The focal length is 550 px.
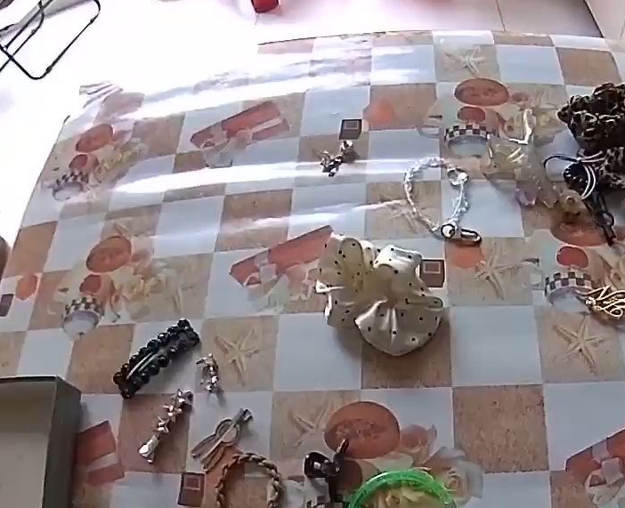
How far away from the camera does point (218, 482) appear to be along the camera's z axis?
0.366 metres

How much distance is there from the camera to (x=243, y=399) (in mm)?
403

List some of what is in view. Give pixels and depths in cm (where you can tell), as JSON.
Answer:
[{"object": "cream scrunchie", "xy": [385, 293], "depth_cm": 39.5}, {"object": "leopard scrunchie", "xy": [612, 118], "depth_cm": 42.9}, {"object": "braided bracelet", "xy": [247, 484]}, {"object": "black beaded clip", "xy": [158, 357], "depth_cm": 42.9}]

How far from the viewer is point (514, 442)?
34.2 centimetres

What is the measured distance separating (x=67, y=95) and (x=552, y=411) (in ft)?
6.063

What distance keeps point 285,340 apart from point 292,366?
0.023 m

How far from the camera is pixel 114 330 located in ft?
1.521

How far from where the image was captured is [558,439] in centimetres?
33.5

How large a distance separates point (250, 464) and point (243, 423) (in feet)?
0.106

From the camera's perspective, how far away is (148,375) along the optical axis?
1.388 ft

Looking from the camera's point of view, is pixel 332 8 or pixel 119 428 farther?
pixel 332 8

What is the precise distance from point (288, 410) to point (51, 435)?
0.629 feet

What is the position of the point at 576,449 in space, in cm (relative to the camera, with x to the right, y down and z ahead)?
(18.1, 13.2, 32.8)

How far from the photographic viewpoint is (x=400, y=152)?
49.9 centimetres

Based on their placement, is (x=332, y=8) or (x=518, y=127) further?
(x=332, y=8)

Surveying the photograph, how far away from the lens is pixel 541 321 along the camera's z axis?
15.18 inches

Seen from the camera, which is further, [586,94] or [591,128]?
[586,94]

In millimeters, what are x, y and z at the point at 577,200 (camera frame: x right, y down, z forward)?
(218, -52, 423)
